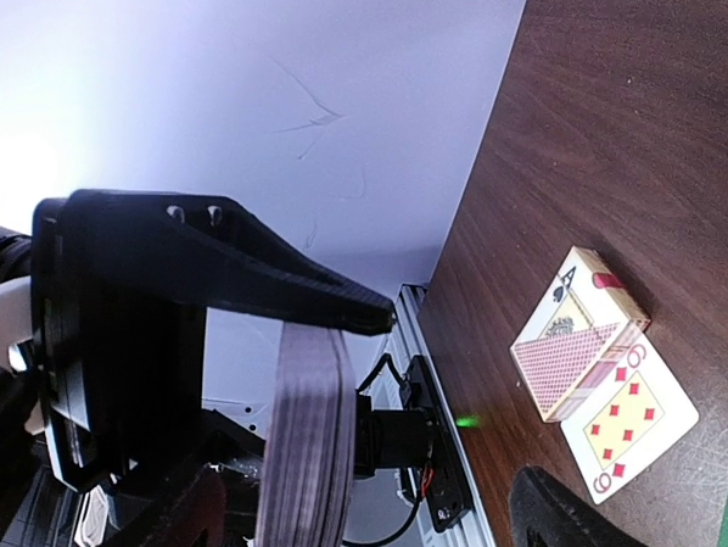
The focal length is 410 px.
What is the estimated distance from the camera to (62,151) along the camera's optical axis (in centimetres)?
40.3

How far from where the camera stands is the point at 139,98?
0.384m

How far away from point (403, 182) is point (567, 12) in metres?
0.266

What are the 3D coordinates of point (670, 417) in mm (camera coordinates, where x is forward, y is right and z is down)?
(160, 155, 72)

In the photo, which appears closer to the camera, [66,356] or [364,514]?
[66,356]

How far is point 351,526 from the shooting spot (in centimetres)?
65.3

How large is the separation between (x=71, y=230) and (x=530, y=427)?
0.297 metres

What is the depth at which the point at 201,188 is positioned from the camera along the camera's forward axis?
46.0 cm

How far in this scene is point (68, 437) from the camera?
105 millimetres

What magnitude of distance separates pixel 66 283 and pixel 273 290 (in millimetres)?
59

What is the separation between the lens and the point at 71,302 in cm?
9.1

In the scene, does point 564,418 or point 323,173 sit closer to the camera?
point 564,418

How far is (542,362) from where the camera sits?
24.3 centimetres

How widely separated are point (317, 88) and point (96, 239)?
1.202ft

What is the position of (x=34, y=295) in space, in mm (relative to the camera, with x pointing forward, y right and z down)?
(94, -96, 6)

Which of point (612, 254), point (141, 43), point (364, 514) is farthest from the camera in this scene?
point (364, 514)

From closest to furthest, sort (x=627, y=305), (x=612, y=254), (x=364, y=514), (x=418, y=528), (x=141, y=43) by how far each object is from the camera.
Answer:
(x=627, y=305) → (x=612, y=254) → (x=141, y=43) → (x=418, y=528) → (x=364, y=514)

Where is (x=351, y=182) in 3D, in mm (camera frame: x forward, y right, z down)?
(471, -15, -106)

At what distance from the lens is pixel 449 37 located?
375 mm

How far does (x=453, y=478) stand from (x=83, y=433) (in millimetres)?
325

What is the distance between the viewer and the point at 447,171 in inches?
18.33

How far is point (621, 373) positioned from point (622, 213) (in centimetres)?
9.4

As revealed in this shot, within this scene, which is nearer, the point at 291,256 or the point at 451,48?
the point at 291,256
